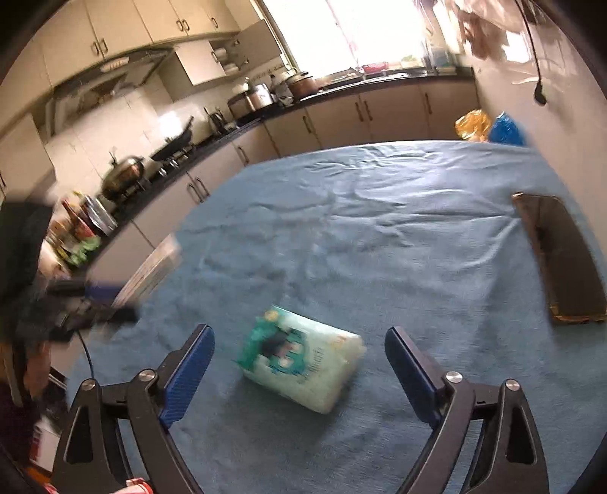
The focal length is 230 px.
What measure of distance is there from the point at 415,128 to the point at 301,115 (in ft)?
2.408

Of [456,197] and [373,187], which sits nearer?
[456,197]

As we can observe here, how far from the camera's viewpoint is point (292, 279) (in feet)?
0.733

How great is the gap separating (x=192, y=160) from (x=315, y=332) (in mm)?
1246

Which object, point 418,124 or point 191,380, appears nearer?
point 191,380

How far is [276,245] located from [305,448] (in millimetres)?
215

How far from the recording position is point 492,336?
0.109m

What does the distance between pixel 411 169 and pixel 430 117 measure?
111.4 centimetres

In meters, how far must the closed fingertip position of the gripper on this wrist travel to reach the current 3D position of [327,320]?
0.052

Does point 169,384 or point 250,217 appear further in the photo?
point 250,217

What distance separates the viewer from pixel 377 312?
0.536 feet

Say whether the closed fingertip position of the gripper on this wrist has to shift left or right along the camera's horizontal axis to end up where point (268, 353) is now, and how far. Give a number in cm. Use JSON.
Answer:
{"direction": "left", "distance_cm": 2.1}

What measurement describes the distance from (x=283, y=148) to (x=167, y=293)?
156.1 cm

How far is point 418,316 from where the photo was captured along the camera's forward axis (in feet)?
0.481

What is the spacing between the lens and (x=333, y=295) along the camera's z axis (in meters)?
0.191

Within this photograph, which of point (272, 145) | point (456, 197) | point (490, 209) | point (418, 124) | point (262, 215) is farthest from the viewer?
point (272, 145)

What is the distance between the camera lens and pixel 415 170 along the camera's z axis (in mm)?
283

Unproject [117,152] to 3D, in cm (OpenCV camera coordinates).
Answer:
(-121.5, -73.7, 106.9)

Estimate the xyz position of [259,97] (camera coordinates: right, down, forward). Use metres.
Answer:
(-0.285, -1.189, 1.357)

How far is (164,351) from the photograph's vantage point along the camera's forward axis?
0.215 meters

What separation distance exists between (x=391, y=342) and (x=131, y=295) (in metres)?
0.187

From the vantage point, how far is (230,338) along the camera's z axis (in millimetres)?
199

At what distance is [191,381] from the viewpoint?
8.1cm

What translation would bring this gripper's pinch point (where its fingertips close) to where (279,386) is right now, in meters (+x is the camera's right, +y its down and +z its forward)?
(-0.013, 0.040, 0.001)

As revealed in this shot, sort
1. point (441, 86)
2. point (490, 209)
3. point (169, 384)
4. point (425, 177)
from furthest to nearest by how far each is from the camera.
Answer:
point (441, 86), point (425, 177), point (490, 209), point (169, 384)

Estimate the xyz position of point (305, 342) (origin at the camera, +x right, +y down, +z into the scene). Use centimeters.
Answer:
(0.4, 4.9, 13.9)

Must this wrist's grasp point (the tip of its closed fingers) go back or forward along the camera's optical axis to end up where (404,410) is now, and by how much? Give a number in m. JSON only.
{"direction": "back", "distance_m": 0.023}
